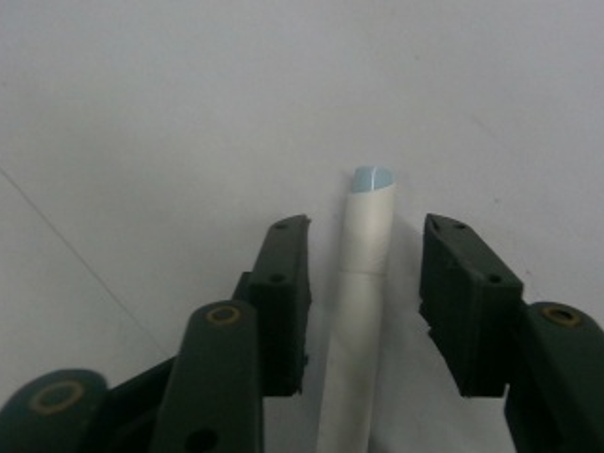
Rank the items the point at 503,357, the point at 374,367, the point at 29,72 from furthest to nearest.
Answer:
the point at 29,72 → the point at 374,367 → the point at 503,357

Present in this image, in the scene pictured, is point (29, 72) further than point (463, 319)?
Yes

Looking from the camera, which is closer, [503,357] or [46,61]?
[503,357]

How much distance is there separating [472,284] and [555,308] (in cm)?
1.4

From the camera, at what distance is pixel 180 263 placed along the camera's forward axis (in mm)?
118

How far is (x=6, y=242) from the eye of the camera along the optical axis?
122 mm

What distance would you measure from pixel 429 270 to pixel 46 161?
11.2 cm

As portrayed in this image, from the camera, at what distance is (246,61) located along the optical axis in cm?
12.4

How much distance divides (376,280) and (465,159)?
0.045m

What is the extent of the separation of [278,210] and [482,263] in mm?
61

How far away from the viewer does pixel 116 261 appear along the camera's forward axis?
0.119 metres

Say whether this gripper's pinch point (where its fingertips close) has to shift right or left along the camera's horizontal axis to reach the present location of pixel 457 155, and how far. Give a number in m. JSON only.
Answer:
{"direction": "right", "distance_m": 0.028}

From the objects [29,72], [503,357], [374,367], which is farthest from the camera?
[29,72]

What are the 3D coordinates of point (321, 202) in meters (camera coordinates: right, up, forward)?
(0.006, 0.007, 0.117)

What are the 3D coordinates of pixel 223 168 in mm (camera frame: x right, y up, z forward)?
(-22, 17, 120)

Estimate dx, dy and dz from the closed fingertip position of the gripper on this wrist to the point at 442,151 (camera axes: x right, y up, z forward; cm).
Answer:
(2.4, 2.8, 0.4)

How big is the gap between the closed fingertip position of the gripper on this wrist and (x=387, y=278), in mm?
11

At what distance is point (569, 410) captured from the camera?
0.160 ft

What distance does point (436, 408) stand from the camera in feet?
0.353

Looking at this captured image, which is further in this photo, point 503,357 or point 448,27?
point 448,27

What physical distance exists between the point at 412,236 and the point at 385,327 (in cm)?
2.6

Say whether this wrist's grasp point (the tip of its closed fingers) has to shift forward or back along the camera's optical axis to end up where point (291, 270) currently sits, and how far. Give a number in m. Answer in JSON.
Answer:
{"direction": "back", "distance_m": 0.038}

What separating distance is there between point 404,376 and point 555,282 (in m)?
0.050

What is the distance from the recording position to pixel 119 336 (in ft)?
0.382

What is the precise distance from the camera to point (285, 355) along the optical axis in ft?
0.236

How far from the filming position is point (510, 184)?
11.3cm

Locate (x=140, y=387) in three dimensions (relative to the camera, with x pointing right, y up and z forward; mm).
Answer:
(-25, -25, 65)
